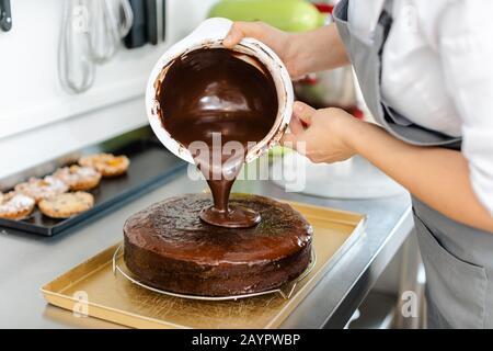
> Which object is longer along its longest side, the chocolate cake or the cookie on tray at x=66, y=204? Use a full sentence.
Regardless of how they appear in the image, the bigger of the chocolate cake and the cookie on tray at x=66, y=204 is the chocolate cake.
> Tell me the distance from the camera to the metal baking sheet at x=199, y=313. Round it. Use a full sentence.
In this image, the depth of the metal baking sheet at x=199, y=313 is roughly 140 centimeters.
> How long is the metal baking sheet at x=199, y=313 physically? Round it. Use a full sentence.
At full length, the metal baking sheet at x=199, y=313 measures close to 43 centimeters.
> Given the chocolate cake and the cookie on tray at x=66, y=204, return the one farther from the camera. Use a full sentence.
As for the chocolate cake and the cookie on tray at x=66, y=204, the farther away is the cookie on tray.
